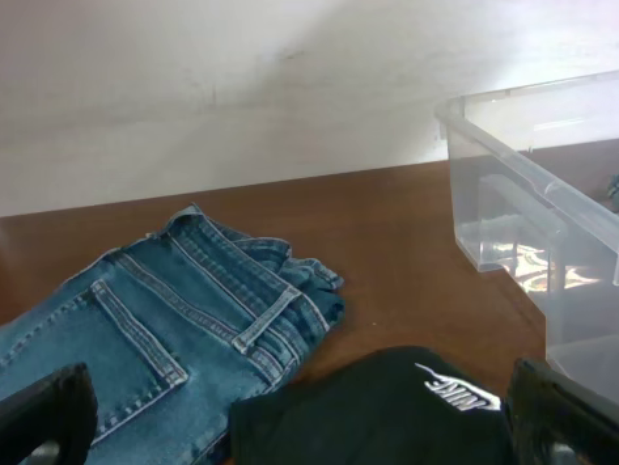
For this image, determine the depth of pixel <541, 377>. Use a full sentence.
Along the camera's viewing axis, pixel <541, 377> is 8.4 cm out.
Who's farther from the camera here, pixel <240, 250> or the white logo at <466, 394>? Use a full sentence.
Of pixel <240, 250> and the white logo at <466, 394>, the one sitting further away is pixel <240, 250>.
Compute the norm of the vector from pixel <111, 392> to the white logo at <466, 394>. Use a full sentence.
Measured point to point, pixel <111, 392> and the white logo at <466, 394> are 21.9 cm apart.
